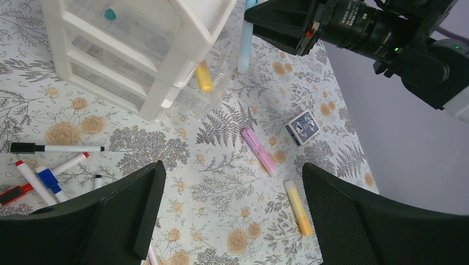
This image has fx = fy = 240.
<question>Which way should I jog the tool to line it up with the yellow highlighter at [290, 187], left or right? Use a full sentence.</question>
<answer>Aligning the TCP with the yellow highlighter at [290, 187] requires a shift to the right.</answer>
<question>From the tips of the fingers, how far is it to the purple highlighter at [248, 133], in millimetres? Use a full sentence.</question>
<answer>Measured from the fingertips, the purple highlighter at [248, 133] is 345 mm away.</answer>
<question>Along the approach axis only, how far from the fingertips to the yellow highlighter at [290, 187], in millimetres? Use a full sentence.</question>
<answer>Moving straight along its axis, the tool tip reaches the level of the yellow highlighter at [290, 187] after 162 mm.</answer>
